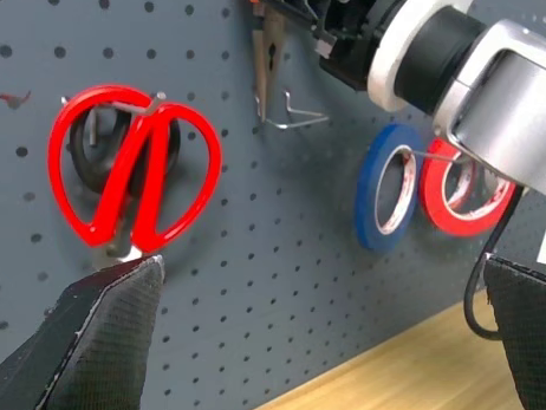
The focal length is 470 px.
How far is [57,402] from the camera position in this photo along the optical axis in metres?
0.060

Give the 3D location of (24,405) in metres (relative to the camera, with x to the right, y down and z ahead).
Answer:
(-0.031, 0.025, 0.057)

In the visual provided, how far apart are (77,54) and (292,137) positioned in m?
0.157

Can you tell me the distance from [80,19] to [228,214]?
15.5 cm

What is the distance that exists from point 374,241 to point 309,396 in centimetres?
15.5

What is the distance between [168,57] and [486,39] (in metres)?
0.175

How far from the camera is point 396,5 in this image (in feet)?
0.740

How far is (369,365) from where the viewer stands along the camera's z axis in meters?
0.449

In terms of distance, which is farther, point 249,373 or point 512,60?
point 249,373

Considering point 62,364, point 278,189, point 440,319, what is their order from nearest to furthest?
point 62,364
point 278,189
point 440,319

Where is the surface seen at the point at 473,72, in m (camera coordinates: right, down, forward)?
(0.088, -0.058, 0.206)

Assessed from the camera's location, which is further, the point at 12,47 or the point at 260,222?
the point at 260,222

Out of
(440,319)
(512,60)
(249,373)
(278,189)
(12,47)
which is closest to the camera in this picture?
(512,60)

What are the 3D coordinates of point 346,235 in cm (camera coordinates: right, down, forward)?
(6.8, 2.9, 43.1)

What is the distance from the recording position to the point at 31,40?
0.241 m

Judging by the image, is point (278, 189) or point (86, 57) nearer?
point (86, 57)

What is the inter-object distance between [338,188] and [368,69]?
0.163 meters

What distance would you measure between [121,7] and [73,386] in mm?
243

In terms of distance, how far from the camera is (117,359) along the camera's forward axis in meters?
0.077

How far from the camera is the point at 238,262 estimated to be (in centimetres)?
36.4

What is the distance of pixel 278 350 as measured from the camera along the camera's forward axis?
43.5 cm

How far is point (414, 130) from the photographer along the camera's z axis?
1.364 ft

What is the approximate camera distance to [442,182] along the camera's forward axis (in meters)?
0.450
